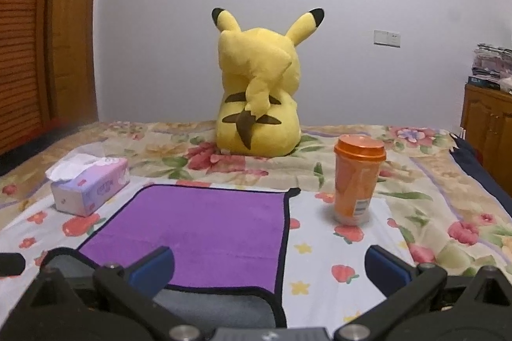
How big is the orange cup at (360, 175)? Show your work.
Actual size ≈ 14.0 cm
Edge pixels: (360, 135), (360, 223)
Apparent size = 223 − 135 = 88 px
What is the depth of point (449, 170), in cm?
72.5
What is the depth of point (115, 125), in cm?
98.6
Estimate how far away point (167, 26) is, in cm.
154.9
